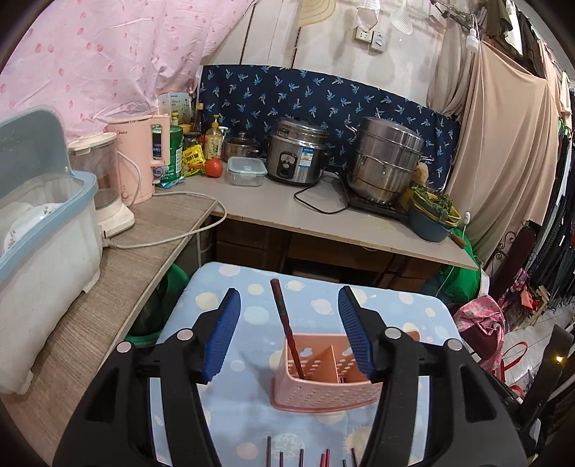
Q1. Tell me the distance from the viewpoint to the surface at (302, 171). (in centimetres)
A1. approx. 87.2 cm

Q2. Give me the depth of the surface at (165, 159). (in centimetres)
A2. approx. 54.3 cm

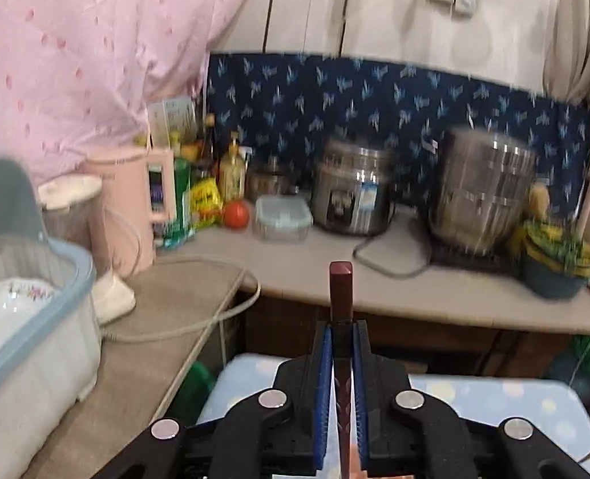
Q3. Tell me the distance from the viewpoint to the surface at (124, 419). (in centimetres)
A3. approx. 38.0 cm

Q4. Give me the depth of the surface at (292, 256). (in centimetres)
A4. approx. 88.4 cm

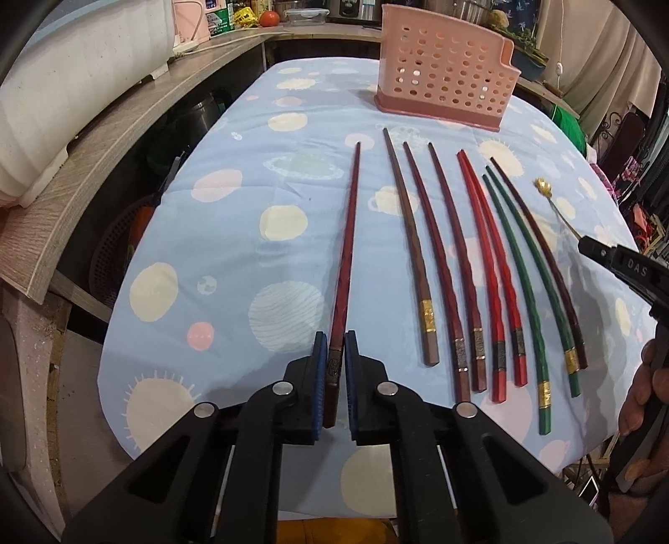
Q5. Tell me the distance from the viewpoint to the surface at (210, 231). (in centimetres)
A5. approx. 17.8 cm

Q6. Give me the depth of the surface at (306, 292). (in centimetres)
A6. approx. 15.7 cm

